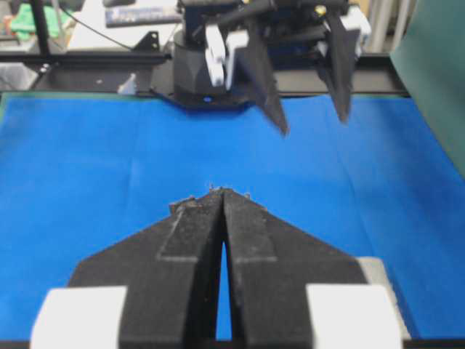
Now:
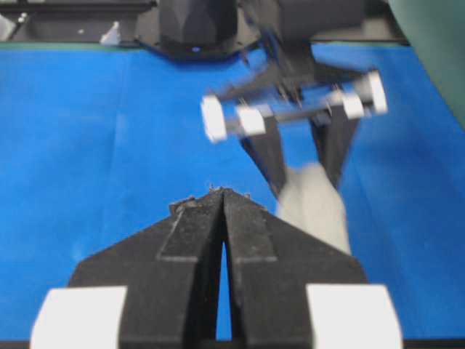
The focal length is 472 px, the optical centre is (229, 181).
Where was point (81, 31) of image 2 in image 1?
[99, 81]
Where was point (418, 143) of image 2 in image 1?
[418, 189]
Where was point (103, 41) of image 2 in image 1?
[120, 91]
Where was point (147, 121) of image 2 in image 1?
[160, 166]
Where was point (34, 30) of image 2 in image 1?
[55, 79]
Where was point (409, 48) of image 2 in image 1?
[409, 99]
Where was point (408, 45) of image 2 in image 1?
[409, 97]
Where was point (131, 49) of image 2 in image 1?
[147, 98]
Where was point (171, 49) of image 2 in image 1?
[184, 99]
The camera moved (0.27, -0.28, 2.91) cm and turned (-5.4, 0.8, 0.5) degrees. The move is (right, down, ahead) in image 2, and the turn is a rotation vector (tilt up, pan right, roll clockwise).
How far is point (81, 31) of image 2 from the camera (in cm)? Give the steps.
Same point in image 1: (99, 81)
Lens distortion: small
Without the rotation = (99, 81) rotated by (5.4, -0.8, -0.5) degrees = (87, 34)
Disparity in x = 87 - 81 = 6 px, too small to triangulate
Estimated depth ≈ 78.5 cm
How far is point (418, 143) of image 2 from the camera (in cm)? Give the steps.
Same point in image 1: (418, 189)
Lens distortion: small
Without the rotation = (418, 189) rotated by (5.4, -0.8, -0.5) degrees = (411, 143)
Disparity in x = 411 - 418 = -7 px, too small to triangulate
Estimated depth ≈ 58.1 cm
